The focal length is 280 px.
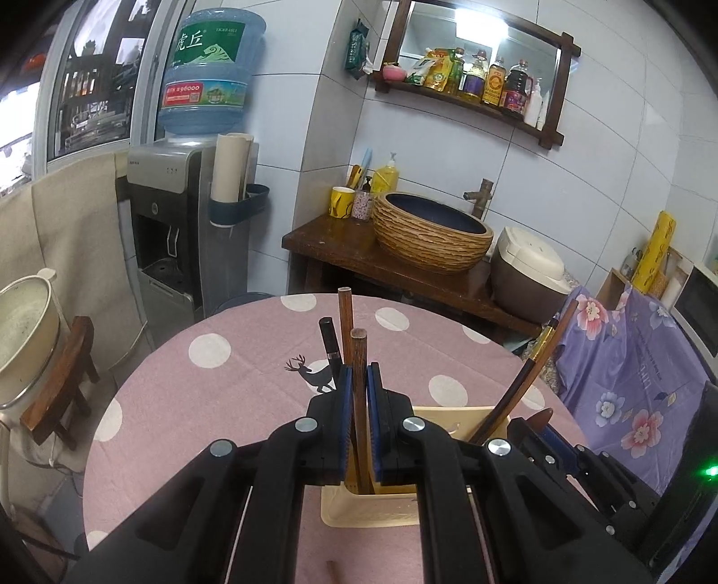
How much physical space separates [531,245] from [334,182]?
2.345 ft

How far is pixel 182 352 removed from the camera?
1.146 feet

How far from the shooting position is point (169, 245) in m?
0.643

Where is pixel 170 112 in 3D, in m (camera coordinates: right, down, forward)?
(-0.481, -0.480, 0.450)

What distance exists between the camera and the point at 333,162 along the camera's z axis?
889 mm

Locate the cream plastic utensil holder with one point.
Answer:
(368, 512)

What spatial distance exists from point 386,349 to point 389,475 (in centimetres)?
40.3

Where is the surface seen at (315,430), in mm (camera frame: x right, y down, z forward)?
(-13, 39, 76)

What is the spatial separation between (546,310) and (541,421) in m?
0.595

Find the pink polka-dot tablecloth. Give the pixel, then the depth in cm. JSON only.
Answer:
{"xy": [225, 369], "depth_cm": 35.1}

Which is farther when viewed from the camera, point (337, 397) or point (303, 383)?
point (303, 383)

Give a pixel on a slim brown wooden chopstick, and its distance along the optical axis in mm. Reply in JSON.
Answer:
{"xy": [359, 360], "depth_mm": 129}

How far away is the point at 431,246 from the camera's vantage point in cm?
68.2

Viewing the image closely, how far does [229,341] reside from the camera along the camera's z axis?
394mm

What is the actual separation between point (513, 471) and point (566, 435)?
49.2cm

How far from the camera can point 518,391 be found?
189 millimetres

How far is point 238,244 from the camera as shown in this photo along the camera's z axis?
0.821 metres

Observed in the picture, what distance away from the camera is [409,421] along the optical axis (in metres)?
0.080

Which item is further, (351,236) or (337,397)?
(351,236)

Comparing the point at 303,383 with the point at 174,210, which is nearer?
the point at 303,383
